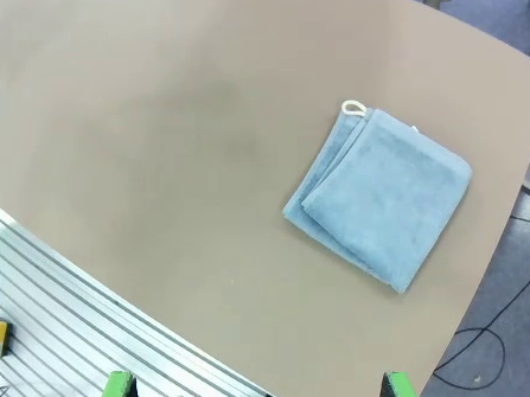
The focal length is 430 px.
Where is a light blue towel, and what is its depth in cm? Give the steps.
Location: (380, 194)
Edge pixels: (317, 157), (440, 232)
Apparent size = √((440 − 317)² + (232 − 157)²) = 144 px
Physical size ≈ 17.9 cm
Distance from the camera = focal length × physical size / apparent size = 430 × 17.9 / 144 = 53.5 cm
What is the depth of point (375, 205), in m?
0.498
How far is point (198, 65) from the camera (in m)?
0.593
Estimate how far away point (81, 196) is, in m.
0.597
